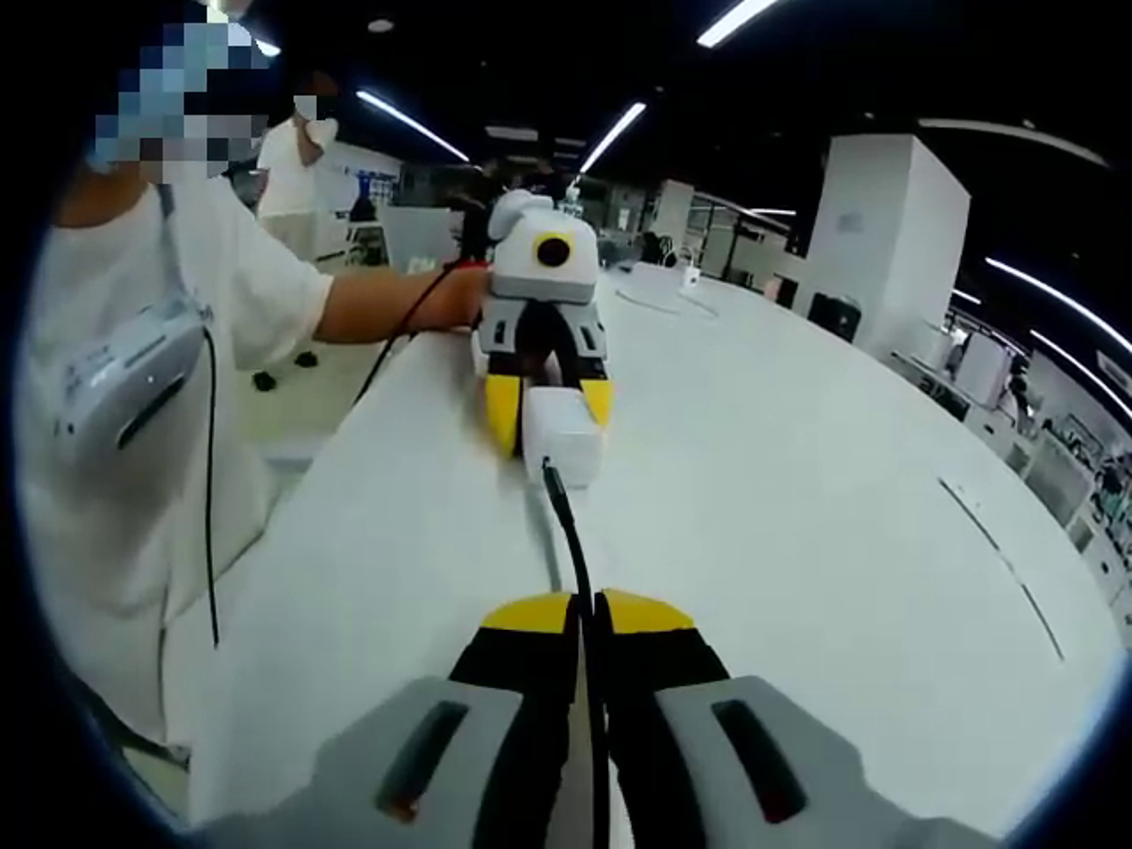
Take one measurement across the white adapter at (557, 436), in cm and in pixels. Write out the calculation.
Actual size ≈ 4.0 cm
Edges: (522, 436), (602, 436)
Apparent size = 602 - 522 = 80 px
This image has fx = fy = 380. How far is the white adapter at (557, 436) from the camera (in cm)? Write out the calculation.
Distance from the camera = focal length * actual size / apparent size = 380 * 4.0 / 80 = 19.0 cm
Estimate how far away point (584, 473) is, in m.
0.187
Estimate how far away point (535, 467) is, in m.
0.184
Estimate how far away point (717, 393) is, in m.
0.350
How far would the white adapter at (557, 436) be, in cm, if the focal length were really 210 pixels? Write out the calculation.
Distance from the camera = focal length * actual size / apparent size = 210 * 4.0 / 80 = 10.5 cm
